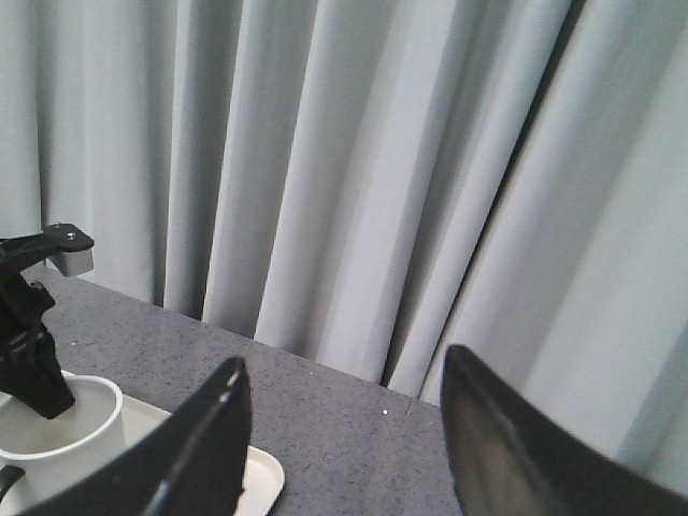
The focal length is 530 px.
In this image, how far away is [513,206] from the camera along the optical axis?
587mm

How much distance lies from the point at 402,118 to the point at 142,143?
353 millimetres

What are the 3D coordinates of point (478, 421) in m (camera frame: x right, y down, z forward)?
(0.023, 0.029, 0.087)

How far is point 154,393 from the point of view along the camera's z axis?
58.9cm

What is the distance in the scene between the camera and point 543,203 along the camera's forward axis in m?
0.583

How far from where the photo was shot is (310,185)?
65.8cm

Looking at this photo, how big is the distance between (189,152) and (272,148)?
10.9 cm

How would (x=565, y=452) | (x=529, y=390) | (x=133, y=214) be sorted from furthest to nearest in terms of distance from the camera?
1. (x=133, y=214)
2. (x=529, y=390)
3. (x=565, y=452)

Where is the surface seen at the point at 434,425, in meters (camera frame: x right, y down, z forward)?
(0.114, 0.217, 0.642)

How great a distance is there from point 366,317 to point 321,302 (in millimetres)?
80

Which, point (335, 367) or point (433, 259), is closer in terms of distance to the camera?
point (433, 259)

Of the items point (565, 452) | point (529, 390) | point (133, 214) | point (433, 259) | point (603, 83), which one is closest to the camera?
point (565, 452)

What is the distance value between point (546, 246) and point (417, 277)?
15.6 centimetres

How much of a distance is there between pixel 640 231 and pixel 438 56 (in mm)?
290

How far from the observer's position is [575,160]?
0.575 meters

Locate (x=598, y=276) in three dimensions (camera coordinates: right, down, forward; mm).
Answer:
(298, 36, 617)

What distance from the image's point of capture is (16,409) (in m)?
0.401

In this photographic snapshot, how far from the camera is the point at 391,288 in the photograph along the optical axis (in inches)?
25.95

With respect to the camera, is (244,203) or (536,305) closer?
(536,305)

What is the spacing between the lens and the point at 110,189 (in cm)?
73.0

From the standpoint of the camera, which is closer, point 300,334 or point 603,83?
point 603,83

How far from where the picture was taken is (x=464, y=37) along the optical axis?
0.572m

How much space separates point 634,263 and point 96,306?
26.67 inches
